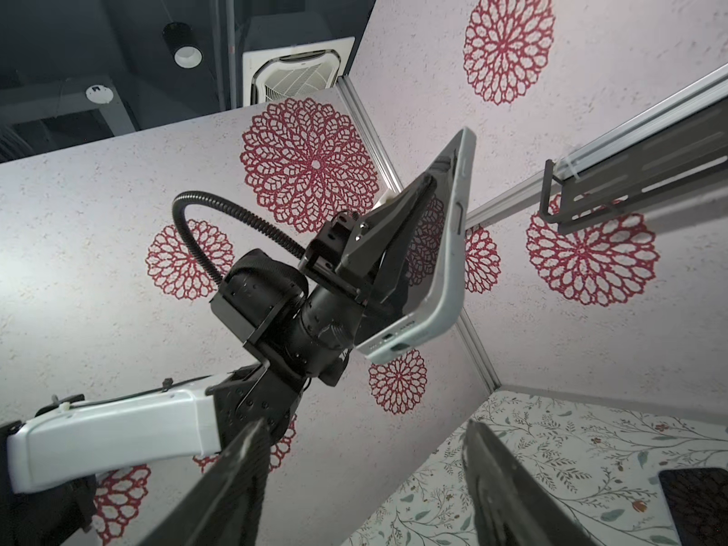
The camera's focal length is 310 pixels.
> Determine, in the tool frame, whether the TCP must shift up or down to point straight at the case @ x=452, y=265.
up
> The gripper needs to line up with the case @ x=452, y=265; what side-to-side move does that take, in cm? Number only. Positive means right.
4
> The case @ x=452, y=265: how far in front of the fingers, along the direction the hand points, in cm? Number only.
5
